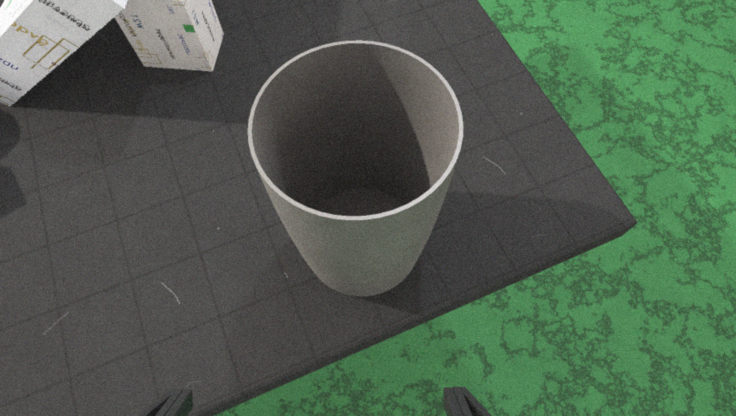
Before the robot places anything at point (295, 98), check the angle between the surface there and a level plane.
89 degrees.
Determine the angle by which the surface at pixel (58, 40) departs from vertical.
0 degrees.
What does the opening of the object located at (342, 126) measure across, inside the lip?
94 mm.
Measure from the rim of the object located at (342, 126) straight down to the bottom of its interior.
141 mm.
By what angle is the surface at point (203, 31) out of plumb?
0 degrees.
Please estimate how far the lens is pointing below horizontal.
65 degrees.
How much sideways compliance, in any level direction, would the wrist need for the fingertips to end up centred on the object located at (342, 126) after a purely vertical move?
121 mm.
